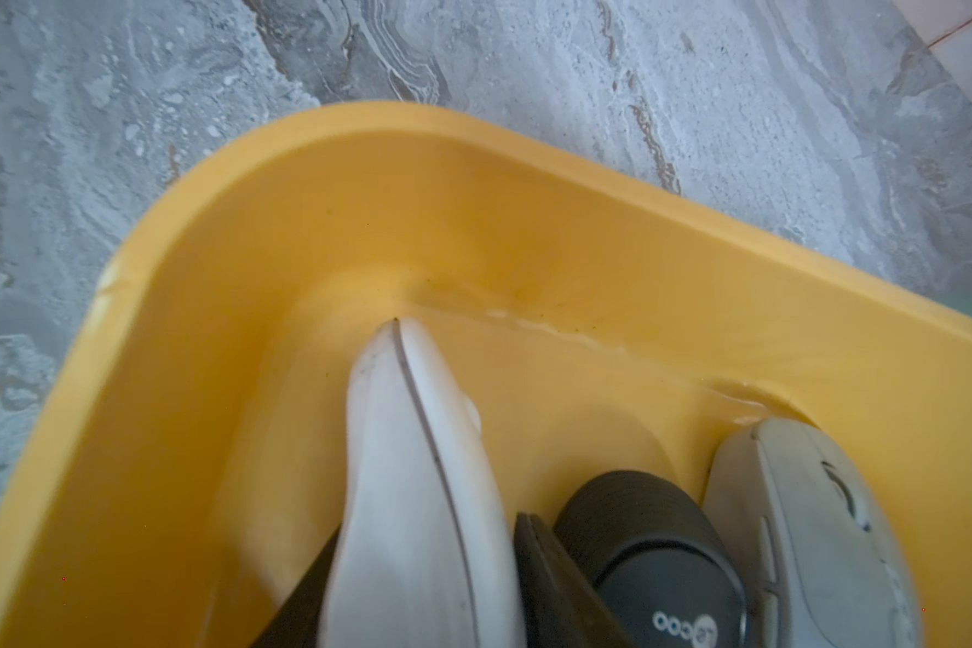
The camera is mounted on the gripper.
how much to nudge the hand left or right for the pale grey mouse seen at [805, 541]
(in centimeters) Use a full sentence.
To be in line with the pale grey mouse seen at [805, 541], the fingertips should slide 10.2 cm right.
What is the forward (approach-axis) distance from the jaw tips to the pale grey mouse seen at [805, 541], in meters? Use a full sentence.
The gripper's remaining advance to be level with the pale grey mouse seen at [805, 541] is 0.006 m.
